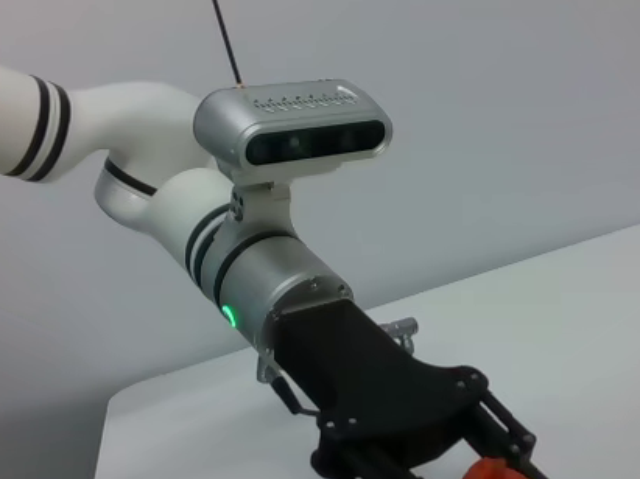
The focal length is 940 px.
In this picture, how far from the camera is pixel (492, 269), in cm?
90.8 cm
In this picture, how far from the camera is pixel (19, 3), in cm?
80.3 cm
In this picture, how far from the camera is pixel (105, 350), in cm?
87.0 cm
